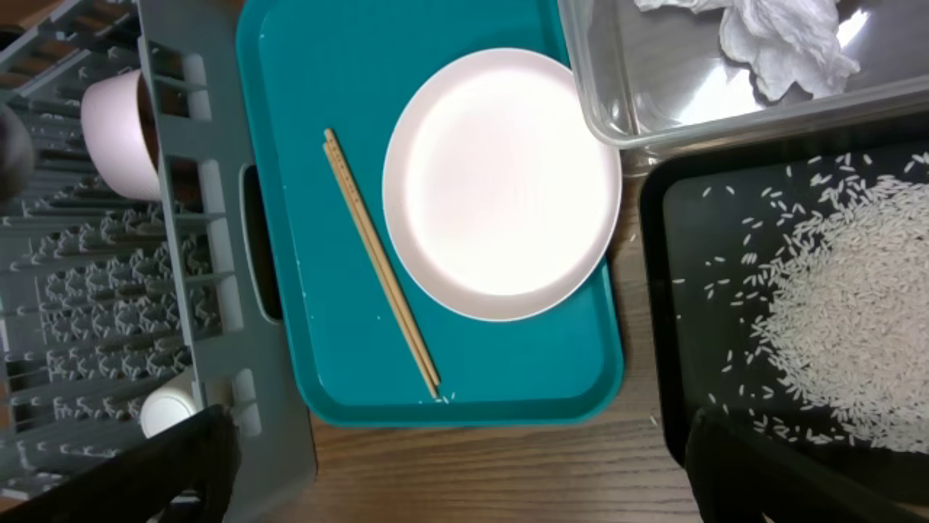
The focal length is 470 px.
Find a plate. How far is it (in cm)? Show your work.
Position in the image: (504, 186)
Edge pixels: (433, 76), (562, 299)
Size in pixels = √((562 − 433)² + (299 − 76)²) = 258 px
Physical size ≈ 18.8 cm
Distance = focal length × physical size / size in pixels = 470 × 18.8 / 258 = 34.2 cm
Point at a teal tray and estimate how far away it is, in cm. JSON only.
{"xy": [340, 57], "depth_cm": 40.9}
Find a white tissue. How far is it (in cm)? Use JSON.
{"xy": [778, 38], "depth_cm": 23.0}
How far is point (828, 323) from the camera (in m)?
0.26
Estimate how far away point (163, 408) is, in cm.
39.1
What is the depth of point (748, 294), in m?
0.28
